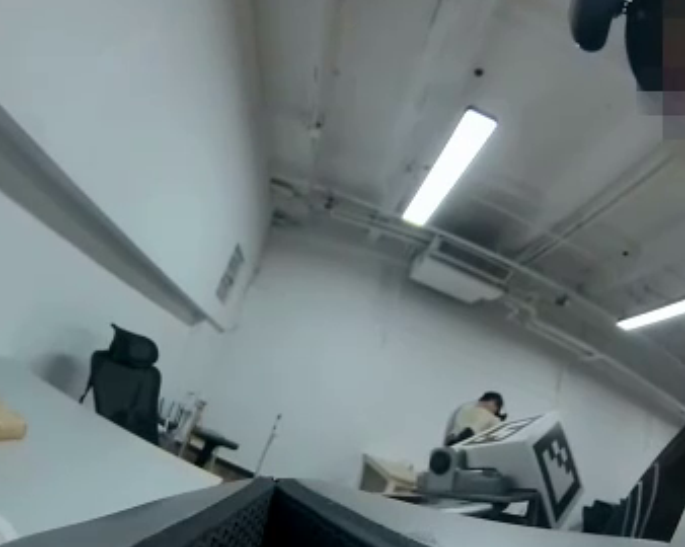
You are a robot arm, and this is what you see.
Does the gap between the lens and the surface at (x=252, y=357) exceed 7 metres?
No.
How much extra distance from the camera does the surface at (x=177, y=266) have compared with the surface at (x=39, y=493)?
It's 1.50 metres deeper.
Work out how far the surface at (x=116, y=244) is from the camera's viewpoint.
The surface at (x=116, y=244) sits about 1.31 metres away.
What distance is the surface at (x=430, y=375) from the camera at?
Its depth is about 3.56 metres.
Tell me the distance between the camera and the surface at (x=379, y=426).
3.22 metres or so.
